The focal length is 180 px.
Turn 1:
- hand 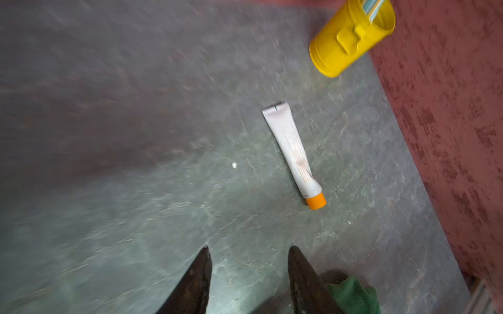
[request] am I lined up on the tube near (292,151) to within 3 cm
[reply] No.
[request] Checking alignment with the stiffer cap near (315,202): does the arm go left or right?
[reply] Right.
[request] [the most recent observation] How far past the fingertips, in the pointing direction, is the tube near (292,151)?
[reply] 19.2 cm.
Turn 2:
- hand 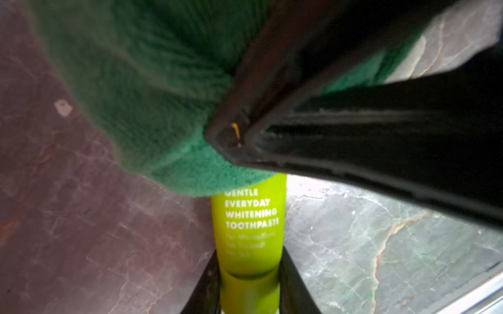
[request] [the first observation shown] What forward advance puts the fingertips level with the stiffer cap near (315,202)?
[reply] 15.1 cm.
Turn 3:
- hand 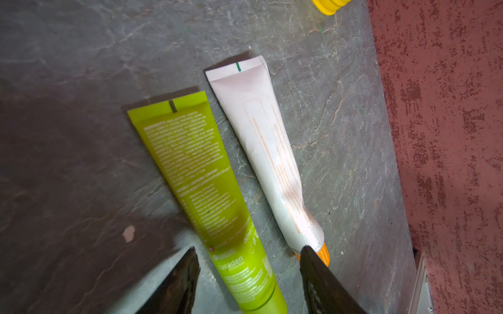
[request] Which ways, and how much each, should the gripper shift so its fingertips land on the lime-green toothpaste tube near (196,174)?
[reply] Left by 2.9 cm, up by 3.6 cm, forward by 2.0 cm.
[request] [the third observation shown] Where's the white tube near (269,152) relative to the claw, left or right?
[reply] Right.
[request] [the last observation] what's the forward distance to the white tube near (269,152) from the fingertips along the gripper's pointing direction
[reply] 5.4 cm.
